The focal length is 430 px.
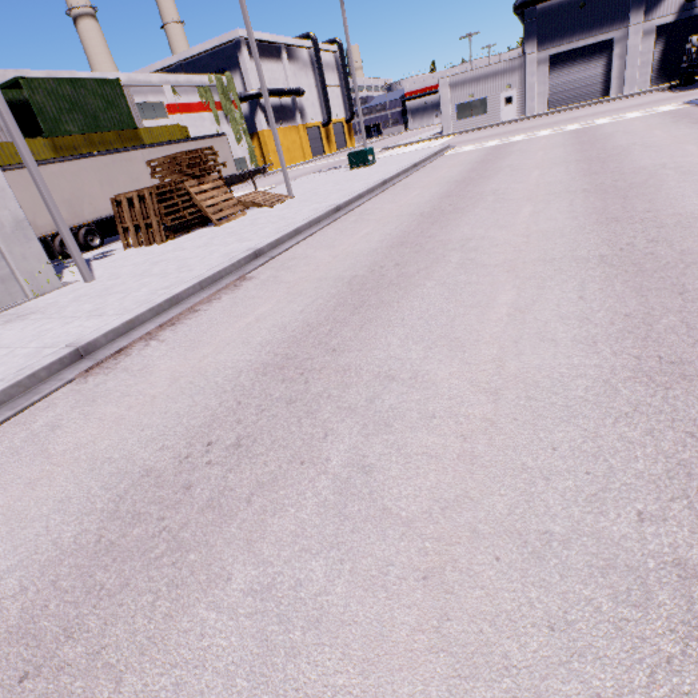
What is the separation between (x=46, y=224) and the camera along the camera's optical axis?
719 inches

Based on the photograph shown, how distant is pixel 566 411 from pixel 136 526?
132 inches

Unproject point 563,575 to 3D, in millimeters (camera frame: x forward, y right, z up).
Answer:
(2153, 1098, -1164)

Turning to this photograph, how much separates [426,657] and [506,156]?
2041cm

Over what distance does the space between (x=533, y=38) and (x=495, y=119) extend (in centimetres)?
672

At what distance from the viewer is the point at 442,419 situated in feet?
11.5

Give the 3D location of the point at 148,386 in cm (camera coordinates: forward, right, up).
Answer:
(526, -250, -47)

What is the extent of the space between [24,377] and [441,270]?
6257 millimetres

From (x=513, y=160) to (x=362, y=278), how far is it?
12997mm

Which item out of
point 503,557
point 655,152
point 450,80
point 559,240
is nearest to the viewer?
point 503,557

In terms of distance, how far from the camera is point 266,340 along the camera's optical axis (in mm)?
5806

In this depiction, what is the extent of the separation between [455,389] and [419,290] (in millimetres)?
2768

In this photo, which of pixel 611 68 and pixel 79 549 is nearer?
pixel 79 549

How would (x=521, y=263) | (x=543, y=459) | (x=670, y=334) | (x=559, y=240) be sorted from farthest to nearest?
(x=559, y=240), (x=521, y=263), (x=670, y=334), (x=543, y=459)

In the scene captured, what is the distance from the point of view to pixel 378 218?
12.3 m

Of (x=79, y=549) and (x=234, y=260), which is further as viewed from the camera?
(x=234, y=260)

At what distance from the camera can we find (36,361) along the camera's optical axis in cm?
614

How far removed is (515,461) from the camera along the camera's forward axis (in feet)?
9.62

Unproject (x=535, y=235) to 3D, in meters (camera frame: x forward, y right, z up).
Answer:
(7.60, 3.24, 1.95)

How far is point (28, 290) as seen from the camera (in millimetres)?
11422

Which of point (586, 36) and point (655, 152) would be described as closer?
point (655, 152)

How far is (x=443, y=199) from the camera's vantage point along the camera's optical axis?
1272 centimetres

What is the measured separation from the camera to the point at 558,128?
2558cm
